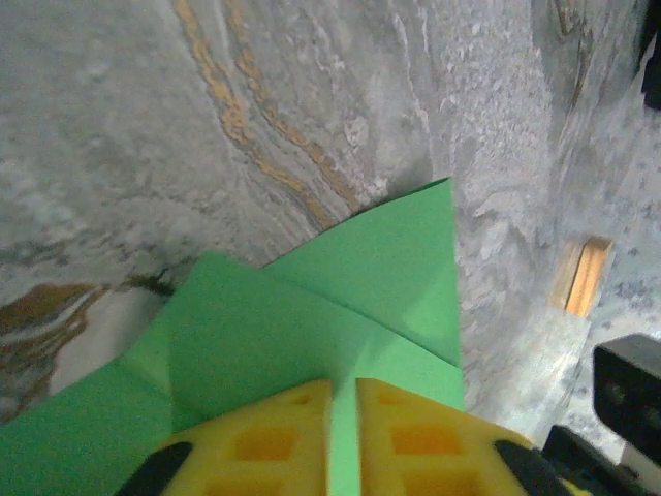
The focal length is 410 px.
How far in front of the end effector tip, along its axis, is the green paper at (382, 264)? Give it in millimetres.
around 16 millimetres
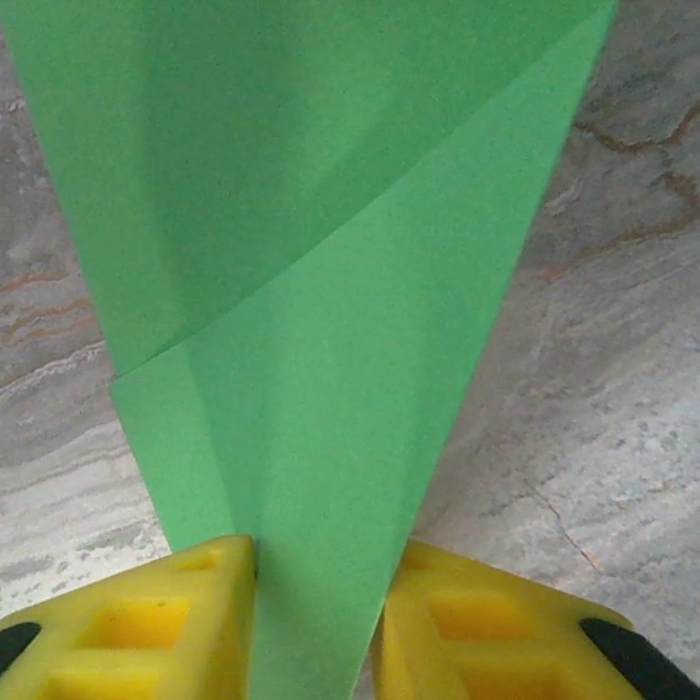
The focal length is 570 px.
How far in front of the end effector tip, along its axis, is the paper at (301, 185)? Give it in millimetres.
around 39 millimetres
